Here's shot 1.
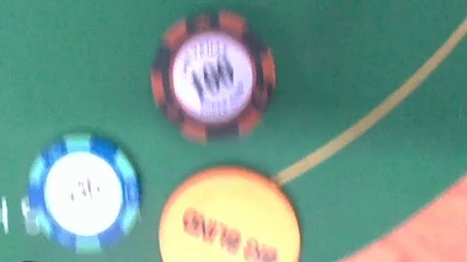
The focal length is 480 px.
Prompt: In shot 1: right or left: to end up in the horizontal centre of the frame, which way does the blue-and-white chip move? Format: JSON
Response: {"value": "right"}

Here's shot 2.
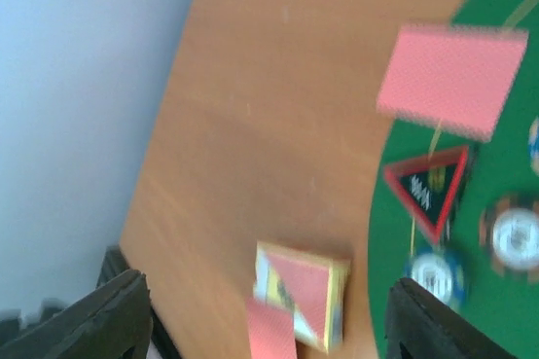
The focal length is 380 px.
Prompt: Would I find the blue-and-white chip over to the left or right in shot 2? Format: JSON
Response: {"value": "right"}

